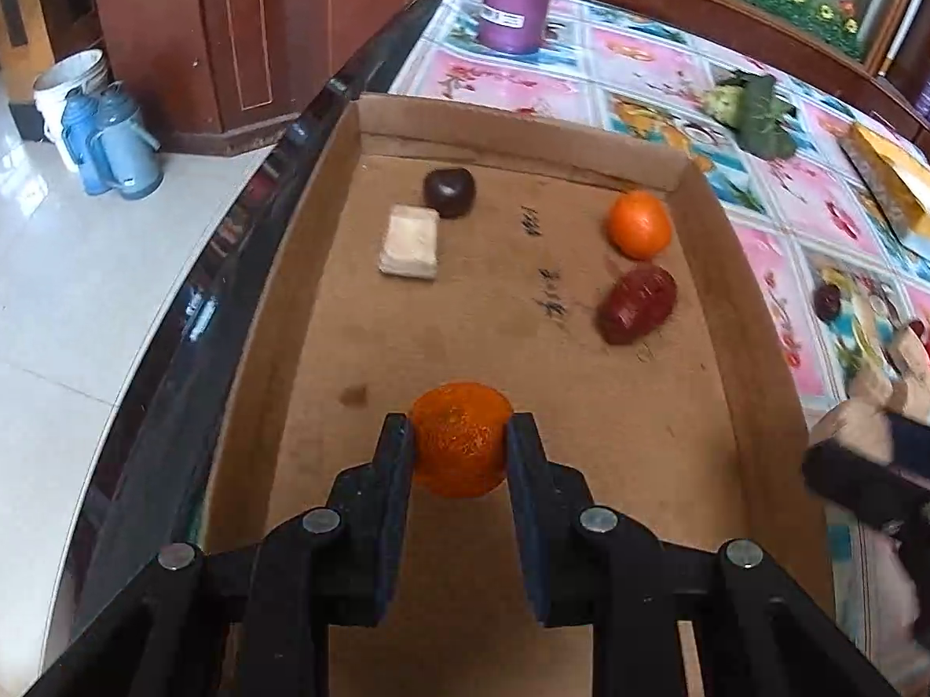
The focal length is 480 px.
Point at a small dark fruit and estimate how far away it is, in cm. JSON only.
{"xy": [446, 188], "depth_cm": 23.3}
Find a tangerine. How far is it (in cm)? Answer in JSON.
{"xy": [459, 418], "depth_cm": 12.0}
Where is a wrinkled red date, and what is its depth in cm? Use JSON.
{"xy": [638, 305], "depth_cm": 19.7}
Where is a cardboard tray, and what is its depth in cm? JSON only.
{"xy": [686, 429], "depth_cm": 18.7}
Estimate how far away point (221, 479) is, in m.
0.123
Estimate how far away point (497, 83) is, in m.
0.357
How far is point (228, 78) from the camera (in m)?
1.217
